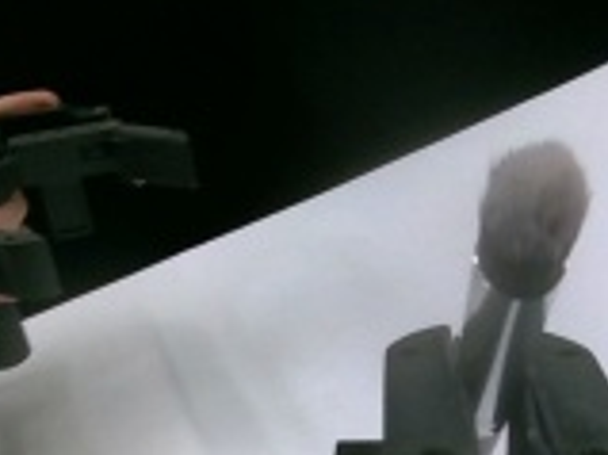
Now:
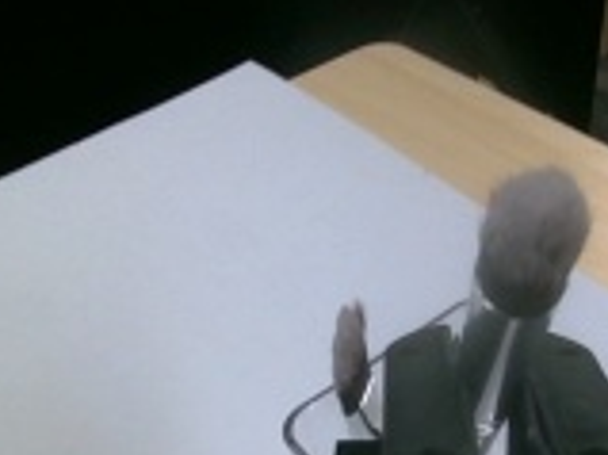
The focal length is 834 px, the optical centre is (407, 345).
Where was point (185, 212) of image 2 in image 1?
out of view
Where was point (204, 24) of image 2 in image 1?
[550, 65]
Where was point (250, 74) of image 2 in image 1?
out of view
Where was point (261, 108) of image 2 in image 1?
out of view
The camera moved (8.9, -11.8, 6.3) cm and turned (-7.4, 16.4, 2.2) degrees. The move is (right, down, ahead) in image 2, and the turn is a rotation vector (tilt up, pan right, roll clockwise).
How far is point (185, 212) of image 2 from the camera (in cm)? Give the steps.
Match in image 1: out of view, so can't triangulate
Depth by eye ≈ 42.8 cm
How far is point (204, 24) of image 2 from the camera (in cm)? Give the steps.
Match in image 1: (550, 65)
Lens distortion: small
With the camera's turn undone = (550, 65) rotated by (7.4, -16.4, -2.2) degrees = (297, -60)
Shift in x = 297 - 204 = 93 px
Pixels from centre = 297 - 407 = -110 px
Depth = (focal length × move right - pixels from centre × move ahead) / shift = (834 × 8.9 - (-110) × 6.3) / 93 = (7422.6 - (-693)) / 93 = 8115.6 / 93 = 87.3 cm
